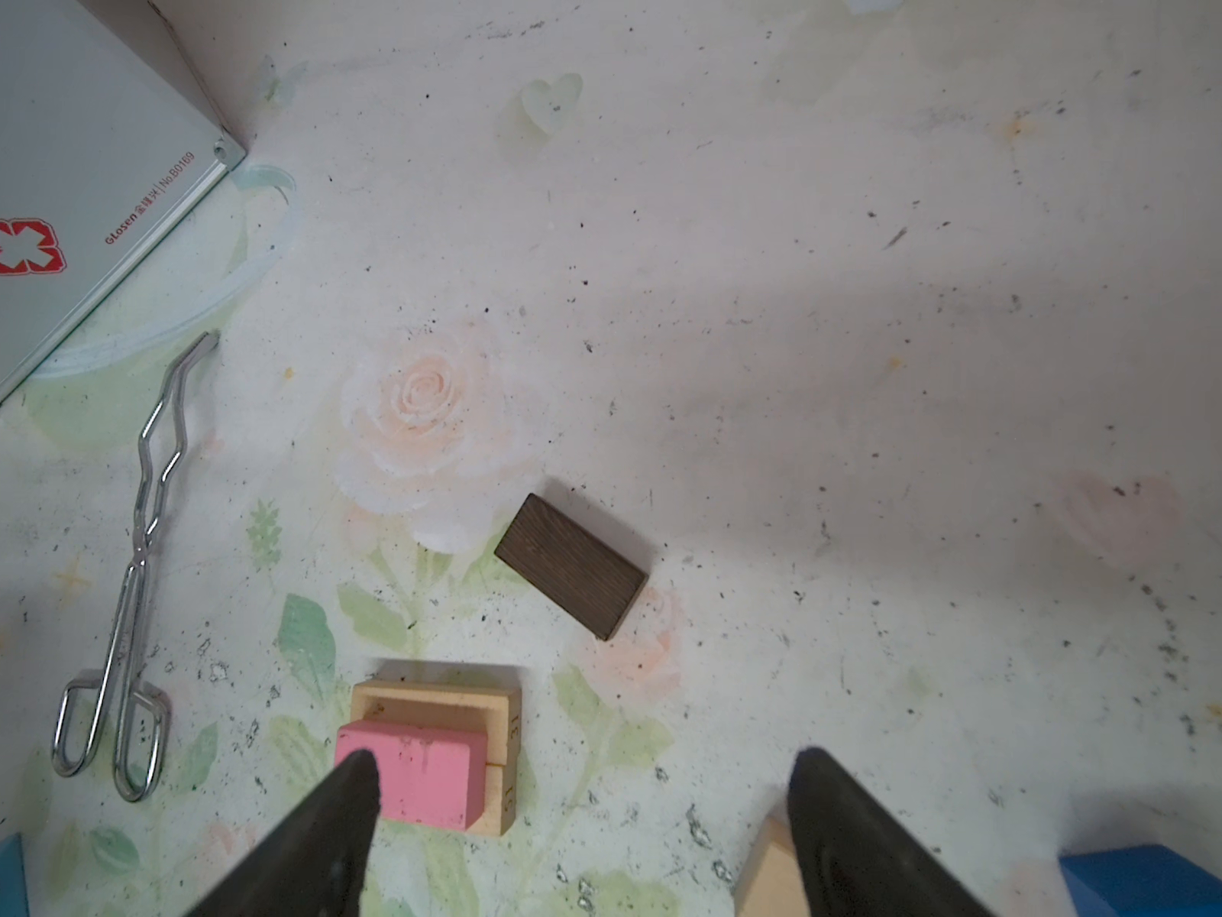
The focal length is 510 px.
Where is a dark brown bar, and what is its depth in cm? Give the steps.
Position in the image: (570, 575)
Edge pixels: (509, 524), (629, 610)
Size in pixels = √((629 − 509)² + (610 − 524)²) = 148 px
Actual size ≈ 6.0 cm
Depth = focal length × actual size ÷ size in pixels = 510 × 6.0 ÷ 148 = 20.7 cm
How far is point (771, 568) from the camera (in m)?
0.203
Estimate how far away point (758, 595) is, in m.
0.203
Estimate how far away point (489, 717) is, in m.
0.208
